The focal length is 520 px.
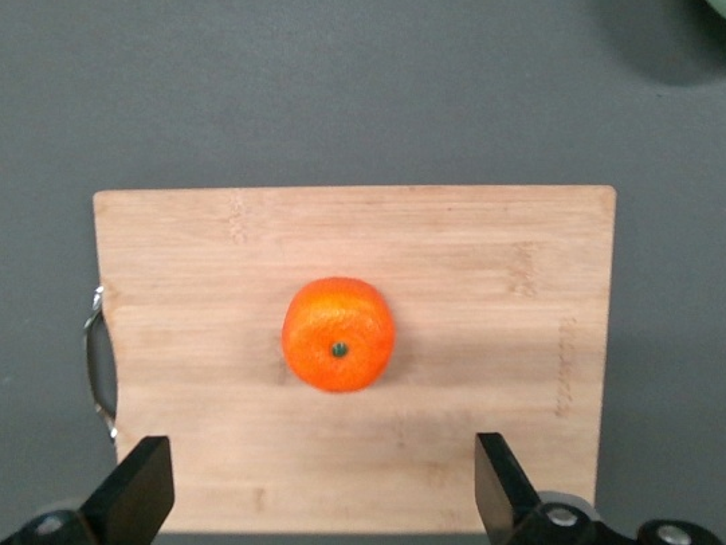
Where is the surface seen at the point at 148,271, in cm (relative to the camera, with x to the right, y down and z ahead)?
(-13.9, 0.0, 33.6)

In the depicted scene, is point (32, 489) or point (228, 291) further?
point (32, 489)

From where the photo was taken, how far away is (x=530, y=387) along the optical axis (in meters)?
0.347

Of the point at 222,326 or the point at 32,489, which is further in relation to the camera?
the point at 32,489

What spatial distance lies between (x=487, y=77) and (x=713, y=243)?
0.615 feet

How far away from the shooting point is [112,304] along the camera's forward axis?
0.339m

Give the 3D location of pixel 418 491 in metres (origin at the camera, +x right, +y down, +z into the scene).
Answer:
(0.038, 0.152, 0.359)

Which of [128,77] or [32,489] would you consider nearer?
[128,77]

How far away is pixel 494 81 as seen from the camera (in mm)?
330

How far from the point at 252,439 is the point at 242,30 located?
0.881ft

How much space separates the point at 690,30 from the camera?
12.76 inches

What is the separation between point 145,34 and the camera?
0.325 m

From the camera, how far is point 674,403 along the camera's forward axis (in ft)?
1.194

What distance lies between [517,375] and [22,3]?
1.300 feet

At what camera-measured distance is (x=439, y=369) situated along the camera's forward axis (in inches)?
13.57

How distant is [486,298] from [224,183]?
186 millimetres

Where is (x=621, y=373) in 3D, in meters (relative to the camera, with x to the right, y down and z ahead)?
(0.180, 0.070, 0.360)

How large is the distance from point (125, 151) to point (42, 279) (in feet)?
0.349

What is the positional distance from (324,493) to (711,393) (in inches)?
11.01

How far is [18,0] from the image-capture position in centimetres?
32.2

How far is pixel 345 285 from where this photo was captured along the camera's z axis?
0.307m
